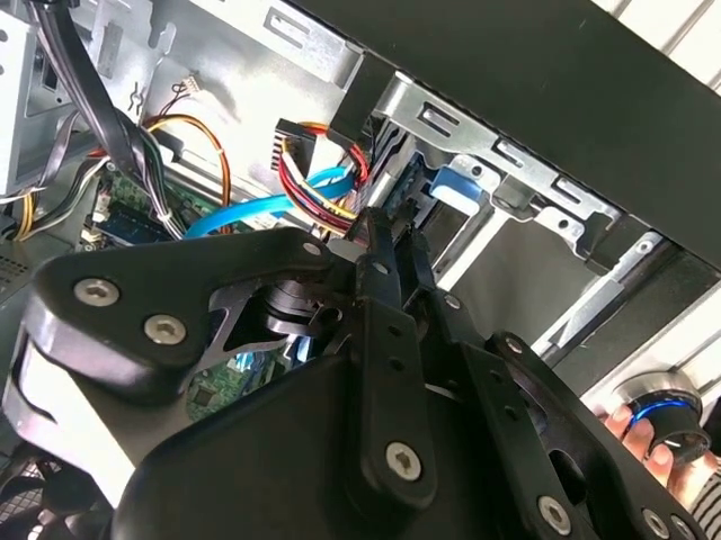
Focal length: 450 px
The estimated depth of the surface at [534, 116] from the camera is 118 mm.
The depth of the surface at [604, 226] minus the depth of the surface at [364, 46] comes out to 27 mm.
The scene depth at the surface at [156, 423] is 65 mm.
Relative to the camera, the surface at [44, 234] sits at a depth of 338 mm.
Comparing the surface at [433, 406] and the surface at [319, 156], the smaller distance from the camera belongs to the surface at [433, 406].
